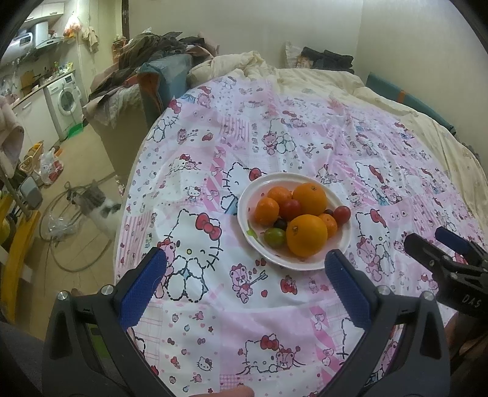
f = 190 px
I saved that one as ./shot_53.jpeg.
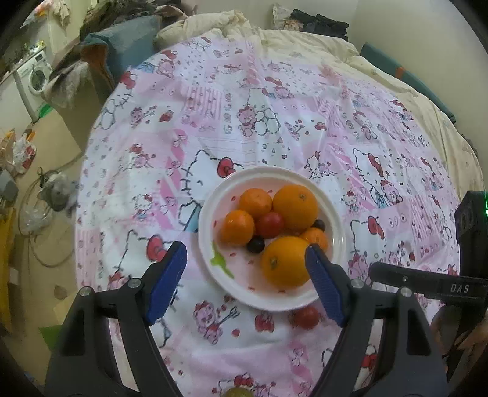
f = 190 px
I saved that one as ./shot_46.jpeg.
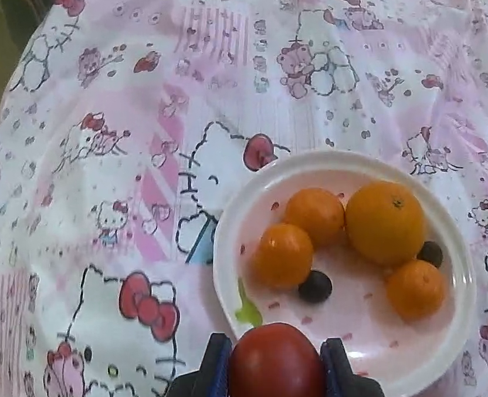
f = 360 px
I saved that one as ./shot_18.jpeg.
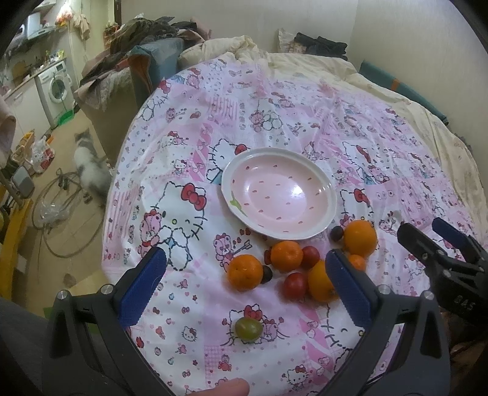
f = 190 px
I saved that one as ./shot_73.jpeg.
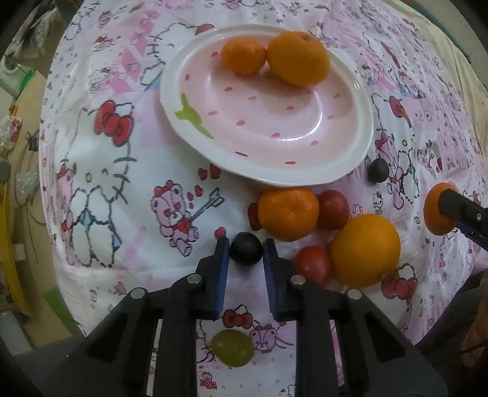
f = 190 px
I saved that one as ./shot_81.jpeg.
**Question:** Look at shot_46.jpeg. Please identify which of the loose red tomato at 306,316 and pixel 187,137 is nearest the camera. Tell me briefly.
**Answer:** The loose red tomato at 306,316 is closest.

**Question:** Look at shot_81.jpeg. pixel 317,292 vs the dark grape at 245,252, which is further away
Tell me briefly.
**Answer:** The dark grape at 245,252, by depth.

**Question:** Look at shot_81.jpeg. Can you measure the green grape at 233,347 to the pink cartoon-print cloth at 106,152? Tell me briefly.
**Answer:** Straight line: 17.0 cm.

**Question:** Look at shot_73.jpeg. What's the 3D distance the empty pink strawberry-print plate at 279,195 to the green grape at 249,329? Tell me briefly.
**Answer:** About 22.4 cm apart.

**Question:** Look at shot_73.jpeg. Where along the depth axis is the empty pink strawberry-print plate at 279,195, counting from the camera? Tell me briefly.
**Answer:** 32.8 cm or so.

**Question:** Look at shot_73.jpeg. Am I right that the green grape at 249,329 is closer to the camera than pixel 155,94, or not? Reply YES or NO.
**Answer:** YES

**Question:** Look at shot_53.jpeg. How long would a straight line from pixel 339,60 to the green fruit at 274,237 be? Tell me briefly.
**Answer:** Roughly 165.5 cm.

